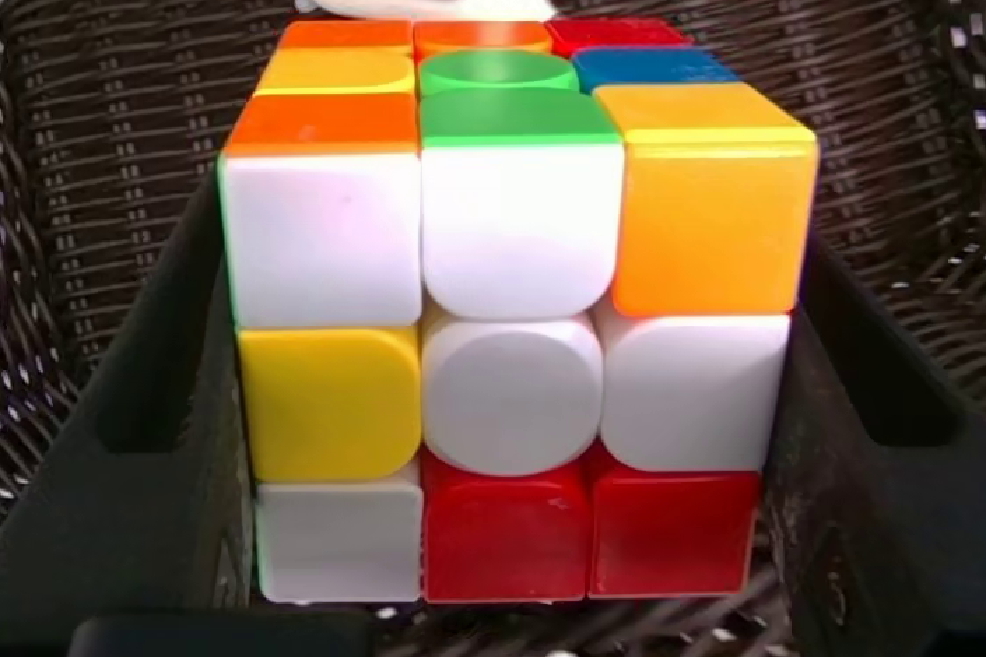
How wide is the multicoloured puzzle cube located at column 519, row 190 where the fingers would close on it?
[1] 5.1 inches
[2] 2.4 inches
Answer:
[2]
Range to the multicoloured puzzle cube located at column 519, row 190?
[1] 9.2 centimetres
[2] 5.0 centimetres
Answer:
[1]
